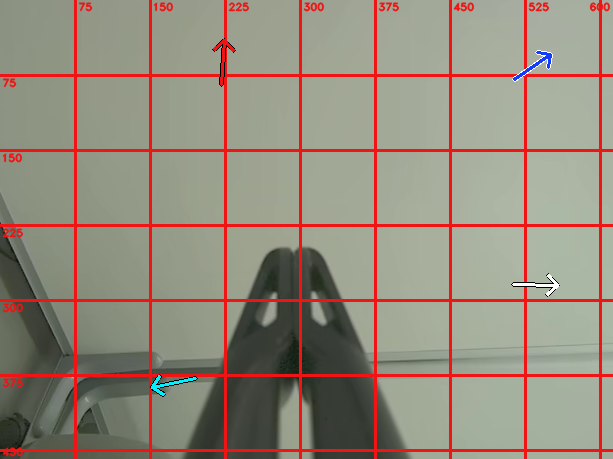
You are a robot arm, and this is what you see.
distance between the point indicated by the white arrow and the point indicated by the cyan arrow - 771 mm.
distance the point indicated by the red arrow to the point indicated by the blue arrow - 401 mm.
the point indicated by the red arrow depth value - 574 mm.
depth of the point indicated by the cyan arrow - 944 mm.
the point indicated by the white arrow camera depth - 802 mm.
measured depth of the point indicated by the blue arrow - 588 mm.
